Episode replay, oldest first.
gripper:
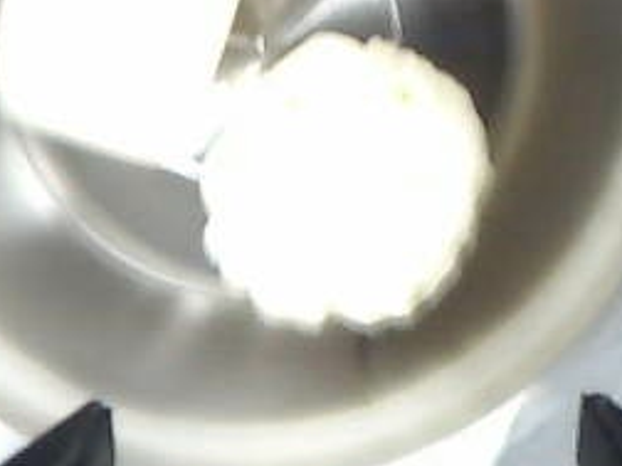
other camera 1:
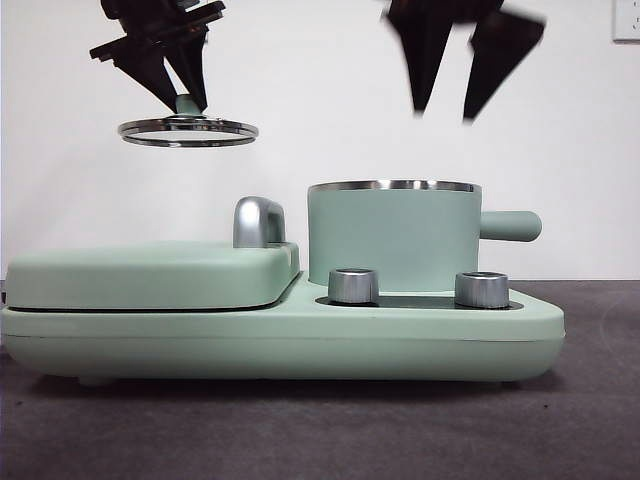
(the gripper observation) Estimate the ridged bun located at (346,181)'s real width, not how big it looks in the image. Roughly 50 mm.
